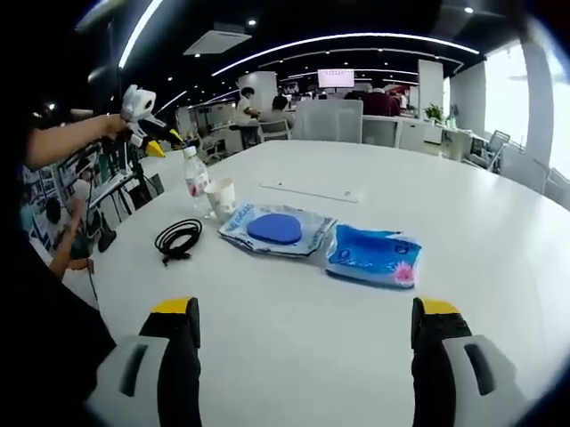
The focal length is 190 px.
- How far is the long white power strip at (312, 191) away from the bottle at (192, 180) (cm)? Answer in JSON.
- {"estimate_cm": 30.8}
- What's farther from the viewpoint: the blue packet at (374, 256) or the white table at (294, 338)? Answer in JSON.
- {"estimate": "blue packet"}
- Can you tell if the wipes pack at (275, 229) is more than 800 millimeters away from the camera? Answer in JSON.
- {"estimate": false}
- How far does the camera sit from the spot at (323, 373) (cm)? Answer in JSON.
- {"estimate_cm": 16.1}
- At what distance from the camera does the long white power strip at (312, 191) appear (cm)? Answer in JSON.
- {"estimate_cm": 50.6}
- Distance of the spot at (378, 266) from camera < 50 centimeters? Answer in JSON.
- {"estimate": true}
